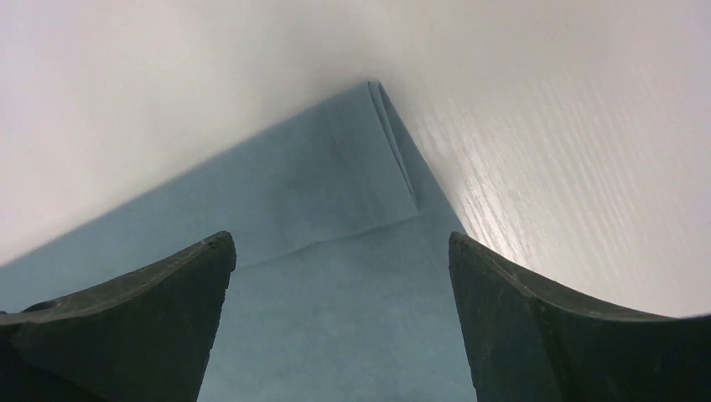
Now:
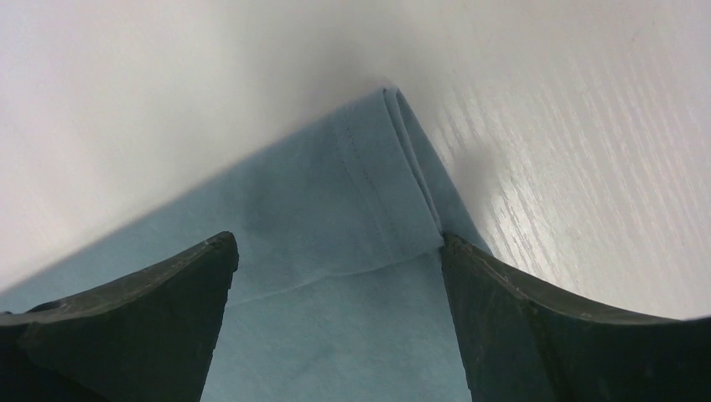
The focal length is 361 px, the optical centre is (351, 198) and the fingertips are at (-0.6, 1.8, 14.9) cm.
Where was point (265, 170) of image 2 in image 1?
[263, 149]
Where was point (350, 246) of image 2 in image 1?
[338, 214]
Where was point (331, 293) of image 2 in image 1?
[320, 256]
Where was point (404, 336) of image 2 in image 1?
[383, 294]
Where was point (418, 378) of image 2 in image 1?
[395, 333]
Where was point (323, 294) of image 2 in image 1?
[312, 257]
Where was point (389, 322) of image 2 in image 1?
[370, 281]
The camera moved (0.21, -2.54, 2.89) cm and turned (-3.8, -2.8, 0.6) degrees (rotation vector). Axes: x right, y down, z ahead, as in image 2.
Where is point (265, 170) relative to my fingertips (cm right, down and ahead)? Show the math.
Match in image 1: (263, 149)
Lens distortion: small
Corrected for the turn = (263, 149) rotated by (3.8, 2.8, -0.6) degrees = (280, 126)
Parallax in y = 126 - 170 = -44 px
Pixels from centre = 126 - 198 = -72 px
Depth = (focal length * move down - pixels from centre * move ahead) / parallax = (361 * (-2.54) - (-72) * 2.89) / (-44) = (-916.94 - (-208.08)) / (-44) = -708.86 / (-44) = 16.1 cm
Right of the camera = (x - centre x) * depth / focal length = (265 - 351) * 16.1 / 361 = -3.8 cm
Down from the camera = (y - centre y) * depth / focal length = (170 - 198) * 16.1 / 361 = -1.2 cm
From the fingertips = (right, down, depth) - fingertips = (-3.8, -1.2, 16.1) - (-0.6, 1.8, 14.9) = (-3.2, -3.0, 1.2) cm
Between the fingers? no
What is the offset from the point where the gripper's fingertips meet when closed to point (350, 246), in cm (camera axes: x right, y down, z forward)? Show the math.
Match in image 1: (338, 214)
Lens distortion: small
Corrected for the turn = (338, 214) rotated by (3.8, 2.8, -0.6) degrees = (356, 190)
Parallax in y = 190 - 246 = -56 px
Pixels from centre = 190 - 198 = -8 px
Depth = (focal length * move down - pixels from centre * move ahead) / parallax = (361 * (-2.54) - (-8) * 2.89) / (-56) = (-916.94 - (-23.12)) / (-56) = -893.82 / (-56) = 16.0 cm
Right of the camera = (x - centre x) * depth / focal length = (350 - 351) * 16.0 / 361 = 0.0 cm
Down from the camera = (y - centre y) * depth / focal length = (246 - 198) * 16.0 / 361 = 2.1 cm
From the fingertips = (right, down, depth) - fingertips = (0.0, 2.1, 16.0) - (-0.6, 1.8, 14.9) = (0.6, 0.3, 1.1) cm
Between the fingers? maybe
